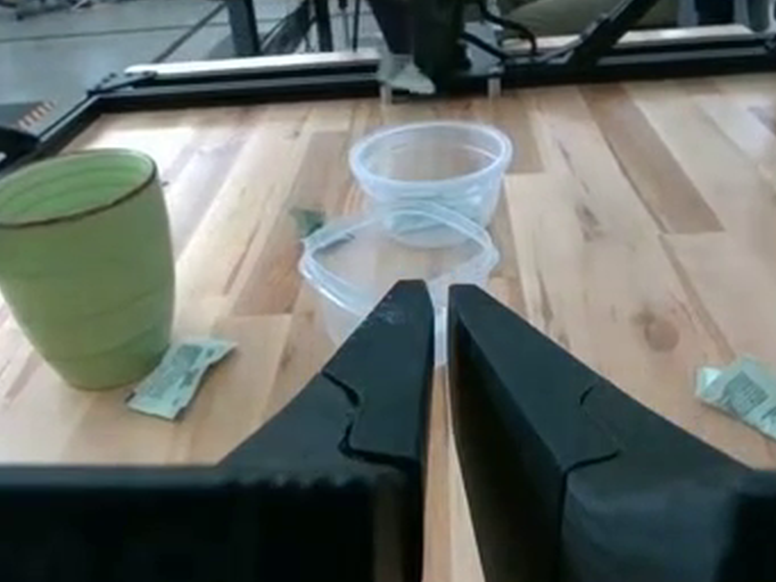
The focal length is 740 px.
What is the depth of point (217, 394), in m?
0.379
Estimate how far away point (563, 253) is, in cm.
46.8
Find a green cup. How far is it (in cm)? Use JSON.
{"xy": [71, 226], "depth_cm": 33.8}
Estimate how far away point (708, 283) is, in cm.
42.5
